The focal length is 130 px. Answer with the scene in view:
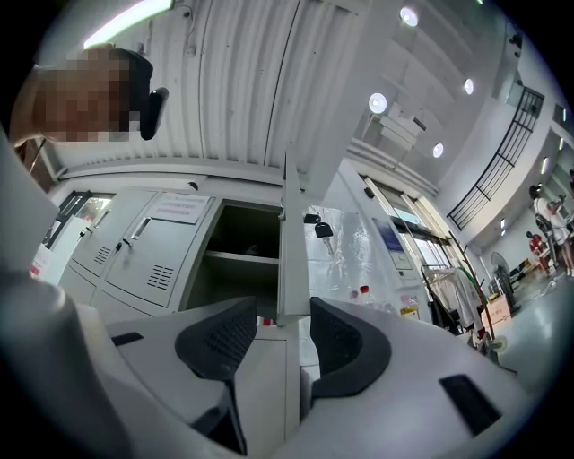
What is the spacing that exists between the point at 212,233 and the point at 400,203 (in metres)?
4.384

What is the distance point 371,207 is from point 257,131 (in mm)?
1673

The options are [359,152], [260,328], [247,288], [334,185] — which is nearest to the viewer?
[260,328]

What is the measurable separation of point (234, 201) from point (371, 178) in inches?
161.72

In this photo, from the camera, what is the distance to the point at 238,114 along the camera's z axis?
1.023 meters

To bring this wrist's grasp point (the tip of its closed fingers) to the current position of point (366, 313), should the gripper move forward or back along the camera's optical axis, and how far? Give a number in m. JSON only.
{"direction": "back", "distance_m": 0.040}

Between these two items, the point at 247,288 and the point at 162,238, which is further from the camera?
the point at 247,288

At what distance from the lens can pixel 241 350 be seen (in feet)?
0.275

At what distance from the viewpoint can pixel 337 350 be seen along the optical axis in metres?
0.063

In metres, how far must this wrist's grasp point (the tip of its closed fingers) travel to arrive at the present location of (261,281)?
0.459

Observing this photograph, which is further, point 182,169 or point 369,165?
point 369,165

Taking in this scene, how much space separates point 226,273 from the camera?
49.2 centimetres

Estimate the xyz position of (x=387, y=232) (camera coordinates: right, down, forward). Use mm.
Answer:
(1212, 9, 1376)

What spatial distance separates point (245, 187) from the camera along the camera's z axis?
1.325 m

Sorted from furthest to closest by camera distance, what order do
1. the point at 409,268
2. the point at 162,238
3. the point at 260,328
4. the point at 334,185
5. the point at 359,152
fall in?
the point at 359,152 → the point at 334,185 → the point at 409,268 → the point at 162,238 → the point at 260,328

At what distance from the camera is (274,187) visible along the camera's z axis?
142.9 cm

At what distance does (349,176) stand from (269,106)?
1.772 m

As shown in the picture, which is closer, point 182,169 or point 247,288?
point 247,288

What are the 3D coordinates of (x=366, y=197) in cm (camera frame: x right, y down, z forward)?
(120.1, -50.3, 179.4)

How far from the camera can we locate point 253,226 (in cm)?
59.8

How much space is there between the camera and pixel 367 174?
3.256m

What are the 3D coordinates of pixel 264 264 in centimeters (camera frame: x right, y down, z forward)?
(-6.9, 11.2, 45.0)

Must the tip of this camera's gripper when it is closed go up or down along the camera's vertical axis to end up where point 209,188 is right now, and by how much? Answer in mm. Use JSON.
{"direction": "up", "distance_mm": 482}

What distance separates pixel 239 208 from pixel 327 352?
549 mm

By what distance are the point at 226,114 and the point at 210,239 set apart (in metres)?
1.320

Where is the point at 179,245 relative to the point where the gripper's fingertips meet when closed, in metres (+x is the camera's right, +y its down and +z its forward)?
(-0.313, -0.012, 0.248)

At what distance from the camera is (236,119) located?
1063mm
